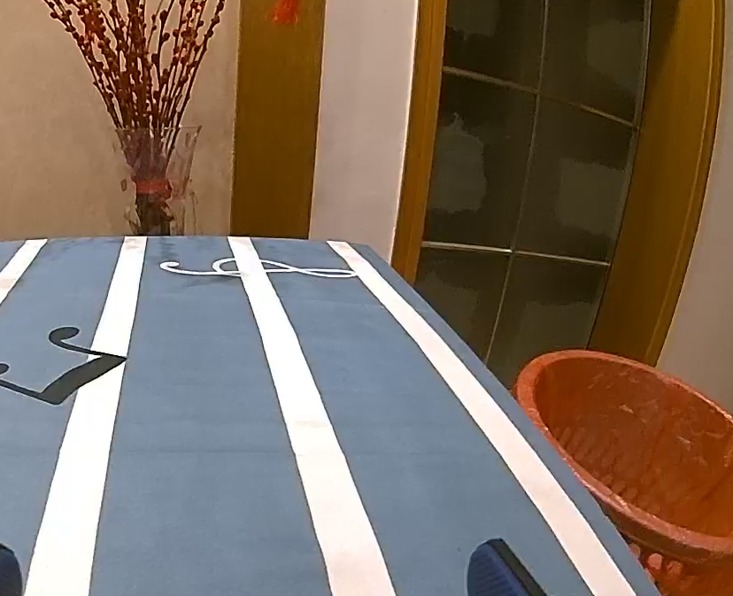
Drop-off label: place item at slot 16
Query: Which lies at the greater depth: point (x=696, y=448) or the blue striped tablecloth seen at (x=206, y=512)? Reply in plain English.
Result: Point (x=696, y=448) is the more distant one.
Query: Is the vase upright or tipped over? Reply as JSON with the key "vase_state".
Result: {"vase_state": "upright"}
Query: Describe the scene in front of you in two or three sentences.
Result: A surface covered in blue cloth with white stripes and musical-note designs stretches out ahead. Behind it, a clear vase holds tall reddish-brown stems near a wooden-framed door with dark glass panes. An orange plastic basket stands to the right.
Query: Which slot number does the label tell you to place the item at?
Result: The label says to place the item at slot 16.
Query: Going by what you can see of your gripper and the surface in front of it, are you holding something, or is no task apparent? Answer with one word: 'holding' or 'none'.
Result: None
